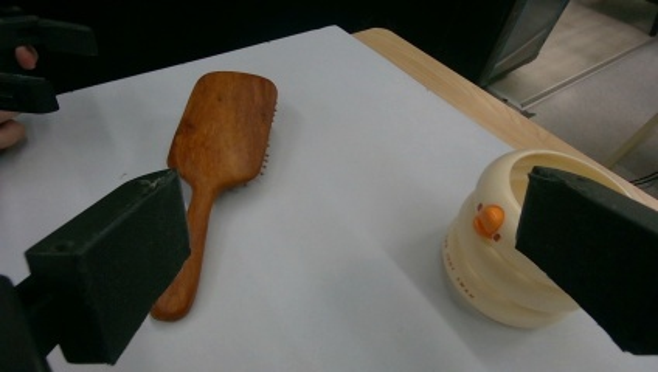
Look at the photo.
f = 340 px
In camera coordinates, the surface at (193,160) has a depth of 281 mm.
The cup at (497,256) lies at roughly 215 mm from the camera.
Measured from the camera, the brush at (221,135) is 293 mm away.
From the lens, the surface at (436,315) is about 254 mm away.
The actual distance between the brush at (221,135) and the cup at (497,256) is close to 234 mm.
The image puts the surface at (393,278) at a depth of 270 mm.
